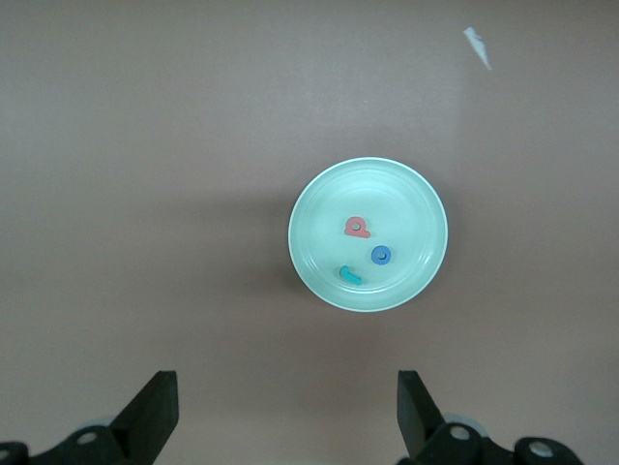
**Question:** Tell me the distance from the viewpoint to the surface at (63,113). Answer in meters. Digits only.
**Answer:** 0.468

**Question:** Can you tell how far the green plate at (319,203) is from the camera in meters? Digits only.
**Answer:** 0.474

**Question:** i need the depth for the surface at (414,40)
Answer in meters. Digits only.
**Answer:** 0.437

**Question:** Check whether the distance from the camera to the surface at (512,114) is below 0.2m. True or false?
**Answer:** false

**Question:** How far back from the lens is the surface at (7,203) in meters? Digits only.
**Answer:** 0.497

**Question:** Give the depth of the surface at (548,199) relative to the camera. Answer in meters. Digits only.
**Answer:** 0.475

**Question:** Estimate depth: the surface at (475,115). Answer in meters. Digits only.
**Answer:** 0.454

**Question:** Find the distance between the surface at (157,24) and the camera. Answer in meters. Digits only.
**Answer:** 0.441

